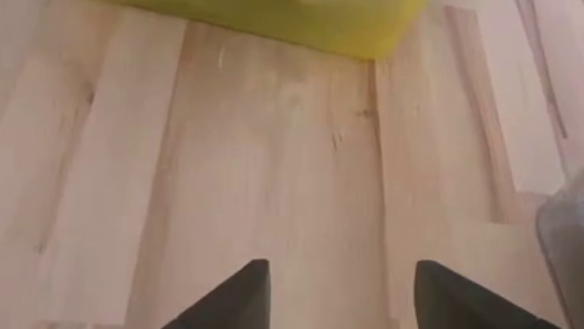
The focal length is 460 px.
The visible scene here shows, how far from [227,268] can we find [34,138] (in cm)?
13.8

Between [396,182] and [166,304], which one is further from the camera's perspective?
[396,182]

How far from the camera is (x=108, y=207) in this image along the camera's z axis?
0.840ft

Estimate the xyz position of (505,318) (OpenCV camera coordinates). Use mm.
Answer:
(35, 25, 72)

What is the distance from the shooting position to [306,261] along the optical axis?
256mm

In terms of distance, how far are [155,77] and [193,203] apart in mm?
97

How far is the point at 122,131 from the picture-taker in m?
0.284

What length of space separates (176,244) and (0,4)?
215 mm

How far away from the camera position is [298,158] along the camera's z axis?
292 millimetres

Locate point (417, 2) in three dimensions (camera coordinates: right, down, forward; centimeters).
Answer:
(8.2, -10.5, 30.7)

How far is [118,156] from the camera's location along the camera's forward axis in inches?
10.78

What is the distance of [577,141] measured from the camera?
33.6cm

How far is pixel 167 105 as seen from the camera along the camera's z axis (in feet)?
0.982

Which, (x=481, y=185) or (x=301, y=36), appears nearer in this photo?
(x=481, y=185)

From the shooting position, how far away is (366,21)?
32.3 cm

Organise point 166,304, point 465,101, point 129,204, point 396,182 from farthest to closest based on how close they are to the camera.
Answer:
point 465,101 → point 396,182 → point 129,204 → point 166,304

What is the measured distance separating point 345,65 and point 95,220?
199 millimetres

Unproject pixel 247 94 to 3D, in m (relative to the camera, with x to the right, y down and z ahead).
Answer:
(-0.030, -0.046, 0.313)

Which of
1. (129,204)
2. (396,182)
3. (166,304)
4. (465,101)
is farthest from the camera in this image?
(465,101)

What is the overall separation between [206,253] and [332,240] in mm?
72

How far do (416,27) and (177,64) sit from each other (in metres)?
0.189

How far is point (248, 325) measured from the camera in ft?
0.254

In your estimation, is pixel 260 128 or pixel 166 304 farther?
pixel 260 128
